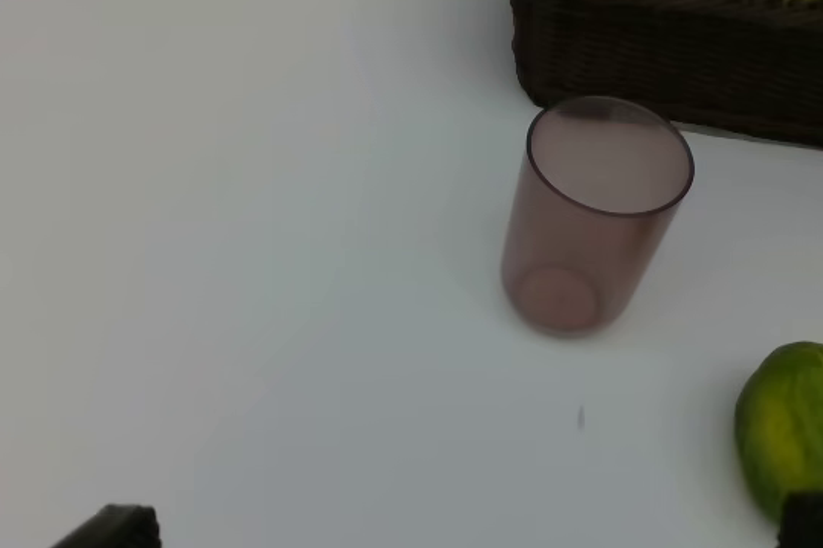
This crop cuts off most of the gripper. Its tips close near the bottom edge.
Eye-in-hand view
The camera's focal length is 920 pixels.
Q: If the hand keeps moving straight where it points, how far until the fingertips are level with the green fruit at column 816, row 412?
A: around 213 mm
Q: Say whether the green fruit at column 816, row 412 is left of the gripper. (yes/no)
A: no
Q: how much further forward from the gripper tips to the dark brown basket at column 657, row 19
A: around 373 mm
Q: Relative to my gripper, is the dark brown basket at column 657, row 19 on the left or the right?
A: right
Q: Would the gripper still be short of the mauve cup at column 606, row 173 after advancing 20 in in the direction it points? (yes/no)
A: no
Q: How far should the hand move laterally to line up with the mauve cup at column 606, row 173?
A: right: 68 mm
